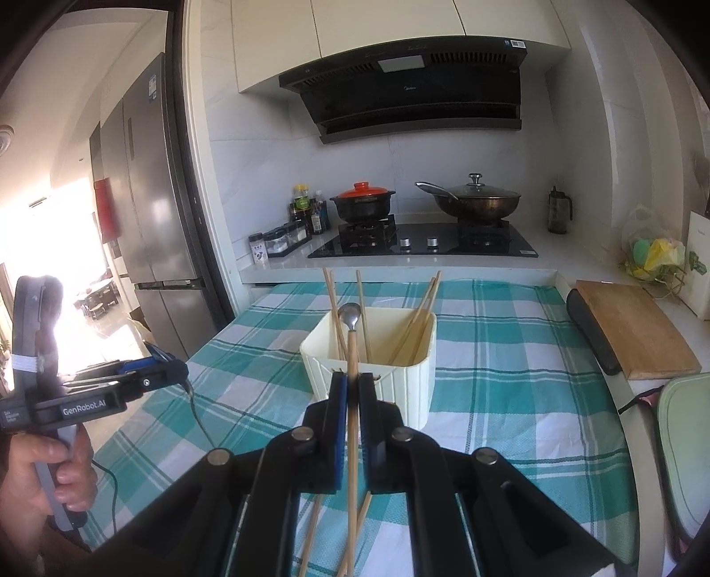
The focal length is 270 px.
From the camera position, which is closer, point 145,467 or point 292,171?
point 145,467

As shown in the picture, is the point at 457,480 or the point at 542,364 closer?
the point at 457,480

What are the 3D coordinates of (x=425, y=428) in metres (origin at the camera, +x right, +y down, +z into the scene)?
(0.102, 0.165, 0.338)

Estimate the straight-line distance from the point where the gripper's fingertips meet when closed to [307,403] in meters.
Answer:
0.319

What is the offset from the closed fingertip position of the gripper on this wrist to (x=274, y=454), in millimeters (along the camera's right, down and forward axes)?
(-23, 6, -60)

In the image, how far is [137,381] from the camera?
0.143 metres

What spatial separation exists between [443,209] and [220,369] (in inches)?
32.60

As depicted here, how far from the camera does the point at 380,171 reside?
114.9 cm

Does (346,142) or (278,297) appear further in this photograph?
(346,142)

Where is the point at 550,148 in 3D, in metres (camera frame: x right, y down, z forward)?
(0.870, -0.691, 0.797)

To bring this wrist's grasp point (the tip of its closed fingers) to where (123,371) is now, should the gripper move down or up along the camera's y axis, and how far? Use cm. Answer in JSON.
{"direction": "down", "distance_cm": 1.9}

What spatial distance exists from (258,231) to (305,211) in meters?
0.280

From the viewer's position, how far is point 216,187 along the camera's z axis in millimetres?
793

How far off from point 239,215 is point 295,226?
10.26 inches

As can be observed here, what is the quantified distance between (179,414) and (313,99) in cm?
117.5

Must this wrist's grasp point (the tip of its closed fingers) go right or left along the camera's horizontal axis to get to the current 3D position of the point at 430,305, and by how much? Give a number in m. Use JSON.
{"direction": "right", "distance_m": 0.109}

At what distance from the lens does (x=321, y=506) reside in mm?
257

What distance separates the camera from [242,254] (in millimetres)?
951

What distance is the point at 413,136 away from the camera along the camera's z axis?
3.340 feet

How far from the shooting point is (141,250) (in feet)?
3.546

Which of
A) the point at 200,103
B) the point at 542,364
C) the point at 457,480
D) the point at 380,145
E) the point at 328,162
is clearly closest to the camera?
the point at 457,480

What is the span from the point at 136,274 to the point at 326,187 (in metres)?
1.189

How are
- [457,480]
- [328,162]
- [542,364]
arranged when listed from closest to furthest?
[457,480]
[542,364]
[328,162]

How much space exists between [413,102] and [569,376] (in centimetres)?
104.6

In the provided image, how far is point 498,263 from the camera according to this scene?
25.68 inches

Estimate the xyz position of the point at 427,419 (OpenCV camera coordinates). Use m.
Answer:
(0.105, 0.154, 0.344)

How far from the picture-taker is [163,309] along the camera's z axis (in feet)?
4.029
